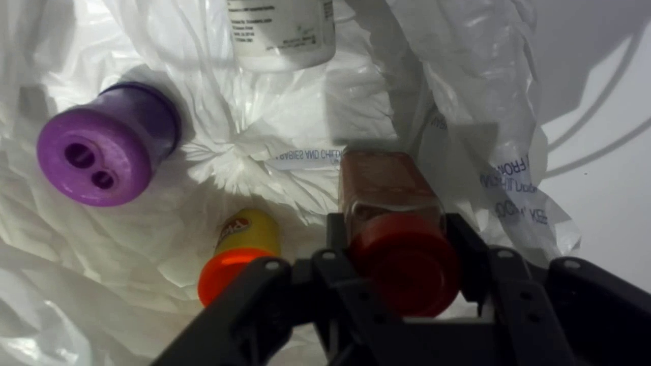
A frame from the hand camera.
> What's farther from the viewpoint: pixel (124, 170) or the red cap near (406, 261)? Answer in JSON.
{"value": "pixel (124, 170)"}
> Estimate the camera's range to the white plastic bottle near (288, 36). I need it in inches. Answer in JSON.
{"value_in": 5.9}
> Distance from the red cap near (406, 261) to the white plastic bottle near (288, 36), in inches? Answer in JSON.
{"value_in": 3.9}
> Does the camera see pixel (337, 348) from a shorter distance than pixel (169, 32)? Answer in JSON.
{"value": true}
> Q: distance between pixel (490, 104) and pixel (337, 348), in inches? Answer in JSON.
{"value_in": 4.6}
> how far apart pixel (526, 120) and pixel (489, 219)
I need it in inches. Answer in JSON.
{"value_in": 1.9}
